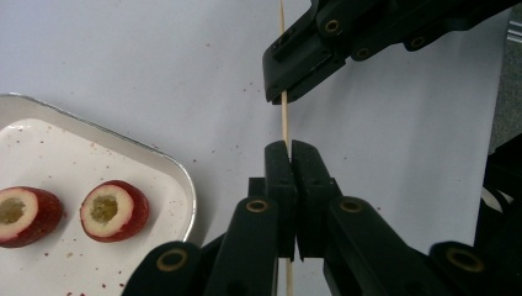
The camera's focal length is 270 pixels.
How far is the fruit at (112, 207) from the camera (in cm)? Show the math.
Real span ≈ 2.9 cm
Edges: (101, 185), (127, 237)
Apparent span = √((127 − 101)² + (237 − 185)²) = 58 px
Distance = focal length × real span / apparent span = 270 × 2.9 / 58 = 13.5 cm
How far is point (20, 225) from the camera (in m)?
0.128
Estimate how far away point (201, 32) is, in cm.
18.8
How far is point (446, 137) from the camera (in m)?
0.158
